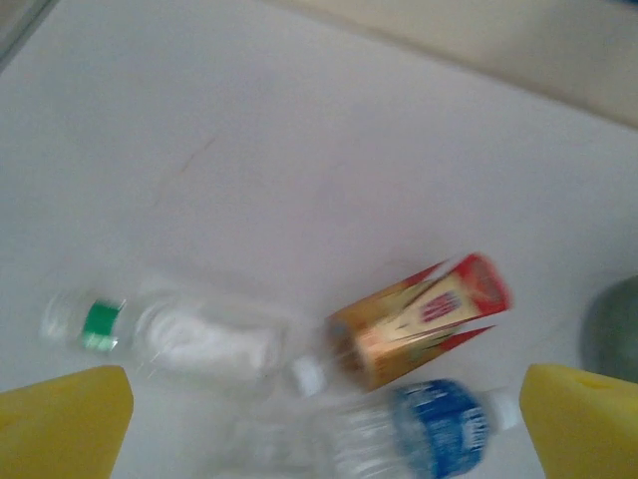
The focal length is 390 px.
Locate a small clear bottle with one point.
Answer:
[179,334]

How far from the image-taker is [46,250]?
1.035ft

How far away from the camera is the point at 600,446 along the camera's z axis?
68mm

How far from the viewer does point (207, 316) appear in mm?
316

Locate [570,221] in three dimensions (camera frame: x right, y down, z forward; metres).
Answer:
(0.285, -0.020, 0.440)

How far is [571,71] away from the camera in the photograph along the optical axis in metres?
0.482

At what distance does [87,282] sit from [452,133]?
1.316 feet

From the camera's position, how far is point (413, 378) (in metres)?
0.335

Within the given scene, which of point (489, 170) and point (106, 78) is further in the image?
point (489, 170)

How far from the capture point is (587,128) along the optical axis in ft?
1.661

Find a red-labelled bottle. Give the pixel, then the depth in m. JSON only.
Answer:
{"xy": [419, 319], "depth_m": 0.289}

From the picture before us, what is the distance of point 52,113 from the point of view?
36.2 centimetres

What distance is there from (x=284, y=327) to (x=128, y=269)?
13.8 cm

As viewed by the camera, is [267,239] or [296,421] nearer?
[296,421]

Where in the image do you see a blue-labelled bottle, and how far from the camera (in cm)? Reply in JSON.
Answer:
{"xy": [429, 429], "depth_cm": 26.5}

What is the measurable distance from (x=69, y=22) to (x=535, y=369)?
51.2 centimetres

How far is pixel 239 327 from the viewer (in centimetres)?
31.0

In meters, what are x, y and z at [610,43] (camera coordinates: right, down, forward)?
(0.331, -0.222, 0.441)

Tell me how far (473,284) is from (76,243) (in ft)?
1.065

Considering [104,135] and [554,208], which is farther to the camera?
[554,208]
